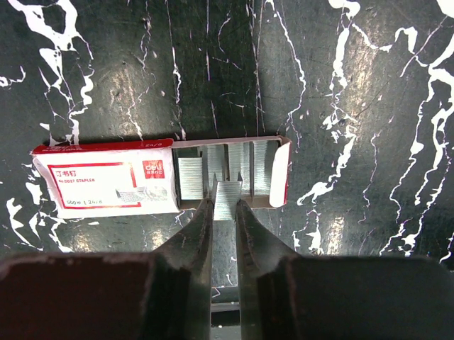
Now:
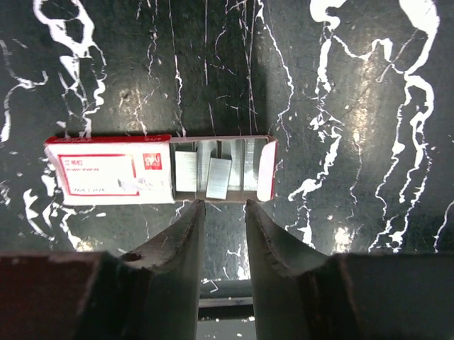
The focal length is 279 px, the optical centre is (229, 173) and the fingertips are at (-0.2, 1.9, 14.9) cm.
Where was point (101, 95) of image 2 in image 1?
[89, 93]
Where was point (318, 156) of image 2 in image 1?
[331, 158]
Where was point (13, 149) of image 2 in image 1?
out of view
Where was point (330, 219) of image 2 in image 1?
[341, 223]
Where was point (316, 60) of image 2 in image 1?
[331, 52]
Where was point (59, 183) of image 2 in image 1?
[50, 196]
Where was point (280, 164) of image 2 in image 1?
[289, 167]
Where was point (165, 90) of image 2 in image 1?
[162, 87]
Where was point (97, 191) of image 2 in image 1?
[94, 203]
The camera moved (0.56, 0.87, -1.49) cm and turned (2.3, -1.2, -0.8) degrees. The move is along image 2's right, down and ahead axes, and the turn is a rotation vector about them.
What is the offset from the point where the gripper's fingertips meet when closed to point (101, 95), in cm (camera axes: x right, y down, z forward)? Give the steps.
In image 1: (89, 93)
Lens distortion: small
Without the rotation = (89, 93) rotated by (-2.3, 1.2, 0.8) degrees = (99, 104)
Parallax in y = 104 - 95 = 9 px, too small to triangulate
Depth ≈ 14.8 cm
Right of the camera = (x - centre x) * depth / focal length = (101 - 229) * 14.8 / 279 = -6.8 cm
Down from the camera = (y - centre y) * depth / focal length = (95 - 173) * 14.8 / 279 = -4.1 cm
Offset = (right, down, depth) - fingertips = (-6.8, -4.1, 14.8) - (-0.2, 1.9, 14.9) = (-6.6, -6.0, -0.1) cm
If I closed now, would that point be between the fingertips? no
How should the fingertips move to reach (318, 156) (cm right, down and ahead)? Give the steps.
In image 1: (331, 158)
Lens distortion: small
Without the rotation = (331, 158) rotated by (-2.3, 1.2, 0.8) degrees = (338, 171)
Parallax in x = 338 - 318 = 20 px
Pixels from centre = 338 - 229 = 109 px
Depth = (focal length * move right - pixels from centre * move ahead) / parallax = (279 * 0.56 - 109 * (-1.49)) / 20 = (156.24 - (-162.41)) / 20 = 318.65 / 20 = 15.9 cm
Right of the camera = (x - centre x) * depth / focal length = (318 - 229) * 15.9 / 279 = 5.1 cm
Down from the camera = (y - centre y) * depth / focal length = (156 - 173) * 15.9 / 279 = -1.0 cm
Offset = (right, down, depth) - fingertips = (5.1, -1.0, 15.9) - (-0.2, 1.9, 14.9) = (5.3, -2.9, 1.0) cm
If I closed now, would that point be between the fingertips? no
